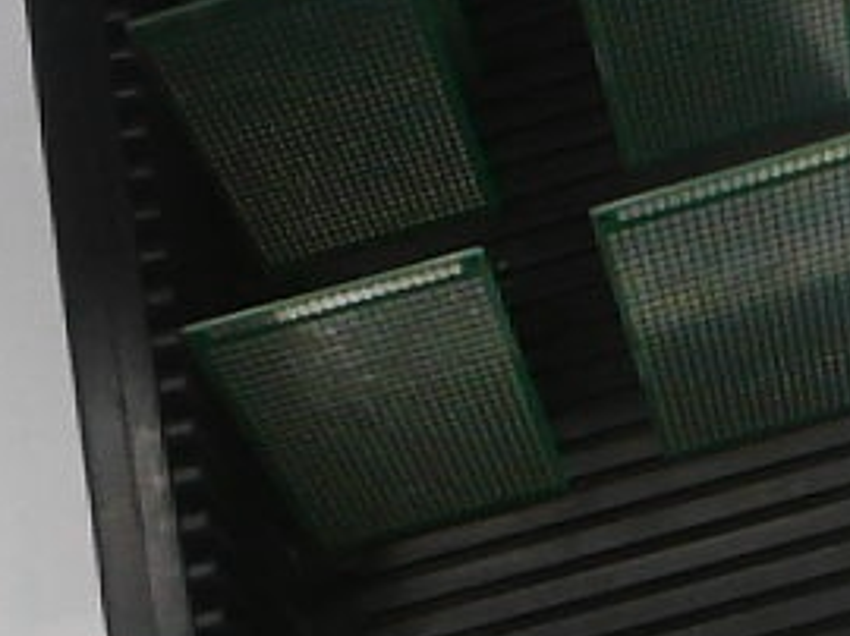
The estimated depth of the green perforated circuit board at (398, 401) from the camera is 31.5 cm.
